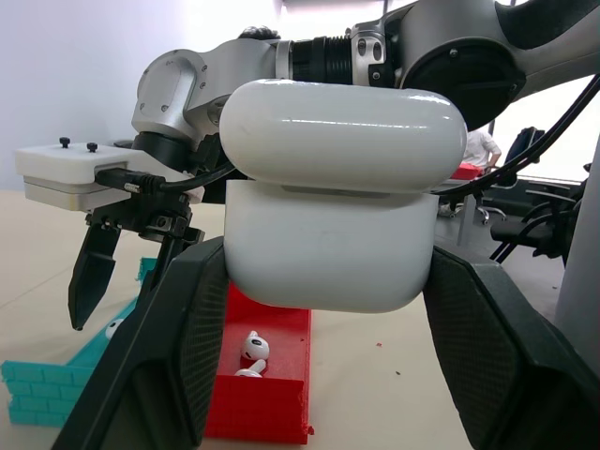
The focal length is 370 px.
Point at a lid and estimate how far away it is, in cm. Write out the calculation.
Pixel: (341, 135)
Edge pixels: (220, 129), (464, 146)
Apparent size = √((464 - 220)² + (146 - 129)²) = 245 px
True size ≈ 5.0 cm
Depth = focal length · true size / apparent size = 370 · 5.0 / 245 = 7.6 cm
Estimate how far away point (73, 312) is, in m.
0.24
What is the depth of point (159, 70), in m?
0.26
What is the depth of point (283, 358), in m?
0.26
